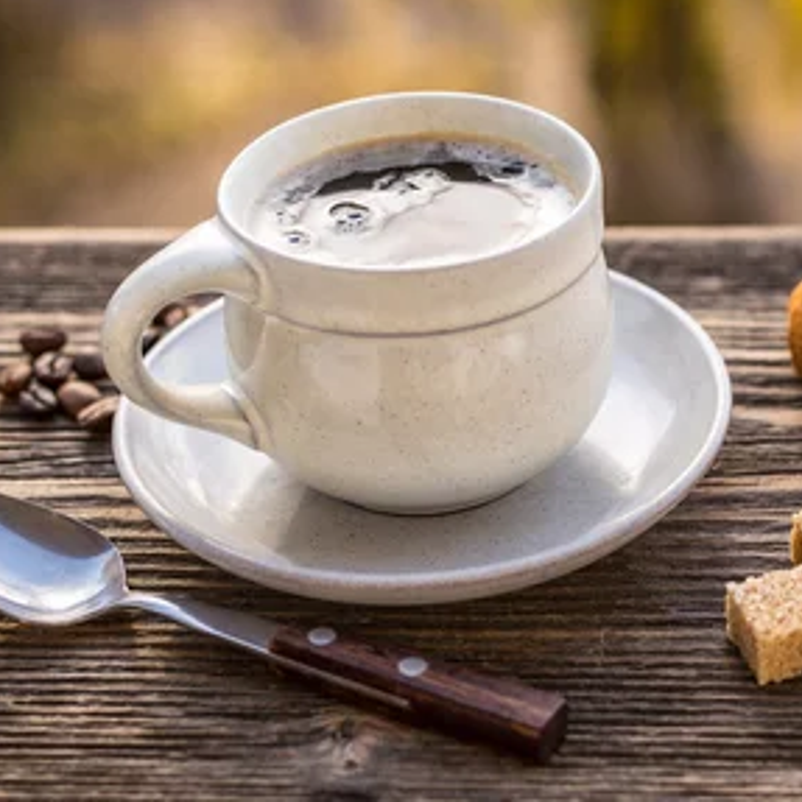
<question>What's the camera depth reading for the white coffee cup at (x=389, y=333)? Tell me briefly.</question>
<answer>Roughly 53.8 centimetres.</answer>
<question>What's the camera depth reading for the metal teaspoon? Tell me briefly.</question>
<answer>Roughly 55.5 centimetres.</answer>
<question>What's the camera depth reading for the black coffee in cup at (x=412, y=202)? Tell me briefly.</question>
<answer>Roughly 57.8 centimetres.</answer>
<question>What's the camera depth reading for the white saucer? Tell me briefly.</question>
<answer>Roughly 55.8 centimetres.</answer>
